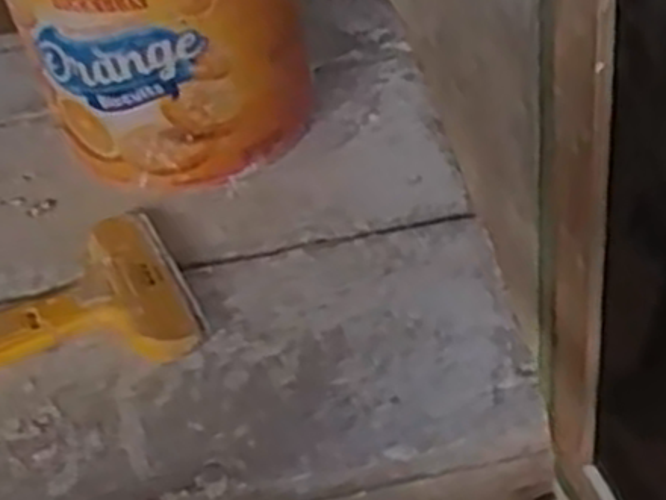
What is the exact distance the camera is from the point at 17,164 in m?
0.623

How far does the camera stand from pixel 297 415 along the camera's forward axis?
48.8 cm

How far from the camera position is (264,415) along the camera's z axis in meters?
0.491

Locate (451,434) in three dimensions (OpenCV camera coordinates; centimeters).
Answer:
(5.0, 7.6, 46.9)

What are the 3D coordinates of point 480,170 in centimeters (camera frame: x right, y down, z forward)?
(14.0, -7.5, 106.0)

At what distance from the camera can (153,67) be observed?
1.776 feet

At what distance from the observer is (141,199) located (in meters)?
0.597

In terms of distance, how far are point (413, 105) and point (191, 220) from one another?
14.6 centimetres

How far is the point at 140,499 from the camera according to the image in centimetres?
46.2

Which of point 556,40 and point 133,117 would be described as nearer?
point 133,117

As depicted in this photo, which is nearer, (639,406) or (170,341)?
(170,341)

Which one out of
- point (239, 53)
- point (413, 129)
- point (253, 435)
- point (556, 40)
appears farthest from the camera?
point (556, 40)

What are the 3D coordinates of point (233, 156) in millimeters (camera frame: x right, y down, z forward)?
(-51, -49, 598)

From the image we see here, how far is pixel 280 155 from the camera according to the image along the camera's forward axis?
0.616m

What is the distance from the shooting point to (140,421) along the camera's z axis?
0.499 meters

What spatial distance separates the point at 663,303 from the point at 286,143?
605 millimetres

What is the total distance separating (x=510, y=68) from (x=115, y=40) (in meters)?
0.503

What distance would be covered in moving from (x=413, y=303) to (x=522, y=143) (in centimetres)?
46.9

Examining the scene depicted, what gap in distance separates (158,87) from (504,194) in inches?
21.26

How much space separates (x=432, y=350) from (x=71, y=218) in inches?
8.10

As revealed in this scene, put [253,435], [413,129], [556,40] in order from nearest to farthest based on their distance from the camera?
[253,435]
[413,129]
[556,40]

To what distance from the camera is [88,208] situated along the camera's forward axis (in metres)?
0.594

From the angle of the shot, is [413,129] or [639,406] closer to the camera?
[413,129]
